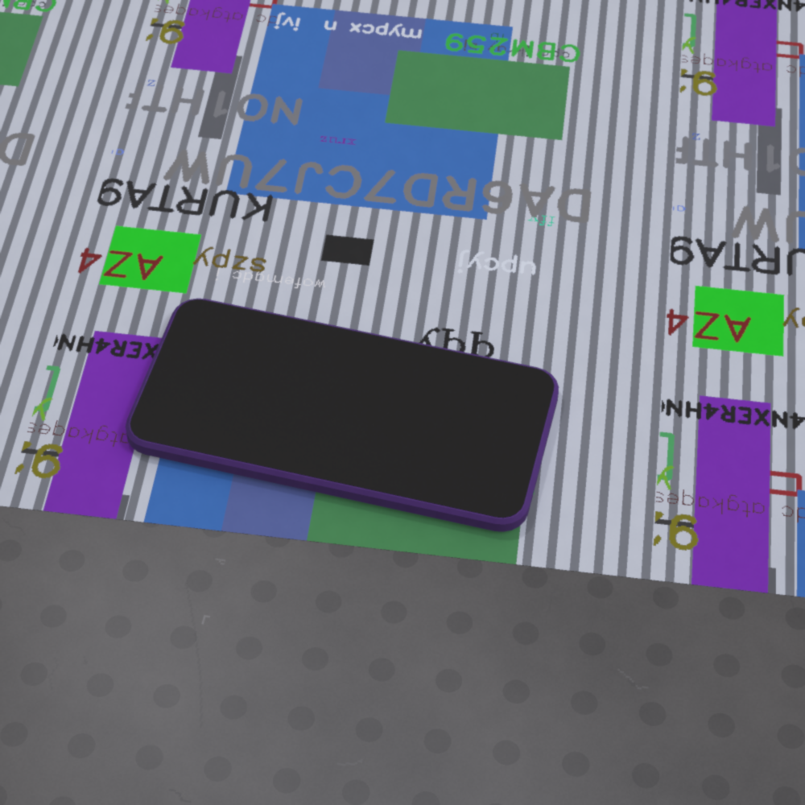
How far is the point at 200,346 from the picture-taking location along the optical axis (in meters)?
0.777

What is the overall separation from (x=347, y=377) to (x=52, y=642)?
15.6cm

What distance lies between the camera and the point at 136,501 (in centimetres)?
74.1

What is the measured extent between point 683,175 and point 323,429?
0.211 metres

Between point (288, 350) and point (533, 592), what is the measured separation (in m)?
0.142

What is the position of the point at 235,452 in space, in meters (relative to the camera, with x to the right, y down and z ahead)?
(-0.064, 0.019, 0.745)

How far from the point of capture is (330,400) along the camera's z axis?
76.1 cm

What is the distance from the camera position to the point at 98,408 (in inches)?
30.22

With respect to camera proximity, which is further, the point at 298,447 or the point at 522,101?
the point at 522,101

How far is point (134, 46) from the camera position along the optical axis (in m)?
0.893

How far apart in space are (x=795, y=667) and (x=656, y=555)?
6.6 cm

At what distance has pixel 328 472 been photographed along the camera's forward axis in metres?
0.740

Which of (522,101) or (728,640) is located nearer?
(728,640)

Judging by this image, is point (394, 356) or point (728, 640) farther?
point (394, 356)

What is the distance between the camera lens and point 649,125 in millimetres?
866

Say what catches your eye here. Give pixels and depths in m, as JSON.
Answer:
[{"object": "phone", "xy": [346, 414], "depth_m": 0.757}]

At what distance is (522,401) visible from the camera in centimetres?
76.2

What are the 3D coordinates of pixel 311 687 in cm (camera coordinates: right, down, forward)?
(-3.3, 10.1, 69.4)
